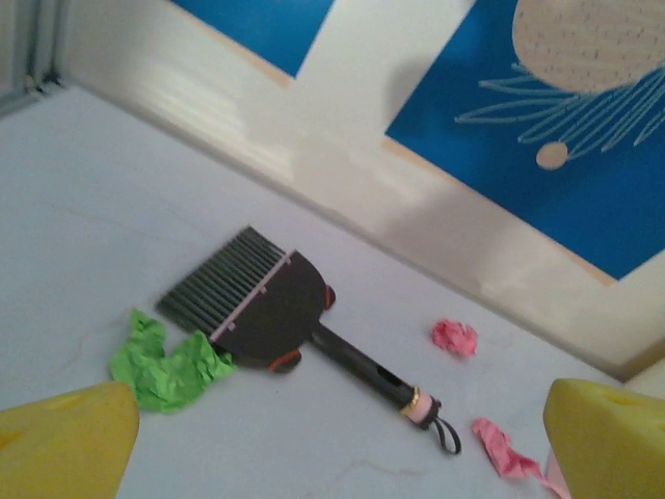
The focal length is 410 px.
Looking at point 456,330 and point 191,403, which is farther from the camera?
point 456,330

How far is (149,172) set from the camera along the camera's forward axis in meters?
0.430

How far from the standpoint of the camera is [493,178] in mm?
520

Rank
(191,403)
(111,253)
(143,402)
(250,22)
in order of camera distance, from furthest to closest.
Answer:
(250,22), (111,253), (191,403), (143,402)

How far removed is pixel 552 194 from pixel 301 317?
0.371 meters

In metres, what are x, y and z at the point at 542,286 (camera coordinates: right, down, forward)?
(0.316, 0.057, 0.612)

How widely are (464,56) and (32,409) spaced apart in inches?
18.85

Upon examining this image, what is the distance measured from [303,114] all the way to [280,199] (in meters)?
0.107

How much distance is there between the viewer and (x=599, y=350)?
2.217 ft

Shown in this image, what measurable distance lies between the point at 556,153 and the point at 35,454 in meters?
0.553

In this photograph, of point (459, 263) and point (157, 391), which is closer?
point (157, 391)

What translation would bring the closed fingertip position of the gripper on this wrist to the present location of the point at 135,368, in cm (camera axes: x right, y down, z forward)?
(-13.2, 4.4, 17.4)

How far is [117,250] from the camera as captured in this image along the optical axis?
1.126ft

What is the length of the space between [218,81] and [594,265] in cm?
56.7

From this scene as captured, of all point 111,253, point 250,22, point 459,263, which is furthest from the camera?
point 459,263

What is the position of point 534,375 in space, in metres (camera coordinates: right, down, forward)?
(0.270, 0.170, 0.543)

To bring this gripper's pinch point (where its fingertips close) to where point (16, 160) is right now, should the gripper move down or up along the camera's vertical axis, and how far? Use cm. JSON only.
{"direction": "up", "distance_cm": 11.2}

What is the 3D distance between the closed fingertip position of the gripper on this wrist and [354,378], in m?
0.300

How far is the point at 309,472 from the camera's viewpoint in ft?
0.973

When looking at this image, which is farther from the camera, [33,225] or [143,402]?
[33,225]

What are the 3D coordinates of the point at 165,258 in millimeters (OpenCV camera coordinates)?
(-149, 8, 364)

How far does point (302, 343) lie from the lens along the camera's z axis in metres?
0.353

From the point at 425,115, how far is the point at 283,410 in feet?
1.179

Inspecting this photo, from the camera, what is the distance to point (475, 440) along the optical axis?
405mm

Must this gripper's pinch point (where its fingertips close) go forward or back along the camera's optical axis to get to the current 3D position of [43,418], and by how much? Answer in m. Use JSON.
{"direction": "back", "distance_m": 0.017}

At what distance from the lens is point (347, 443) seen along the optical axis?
330mm

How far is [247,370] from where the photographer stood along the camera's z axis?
32.8cm
